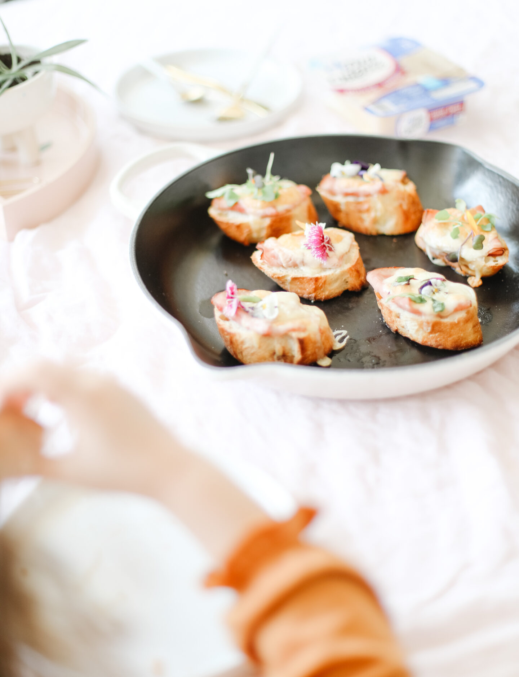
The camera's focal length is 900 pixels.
Prompt: I need to know which is nearer the camera, the slice of ham at (407, 300) or the white ceramic plate at (202, 114).
Response: the slice of ham

Prompt: From the camera's viewpoint, is the cheese package closer in than the toasted baguette slice at (274, 332)?
Response: nope

Prompt: Identify the one closer to the camera: the gold spoon at (214, 86) or the point at (272, 304).
Response: the point at (272, 304)

Prompt: Find the distance between the white ceramic plate at (202, 114) and the cheese package at (396, 88). (Unit: centimeters) No need to be exact. Spell it out.
Response: eighteen centimetres

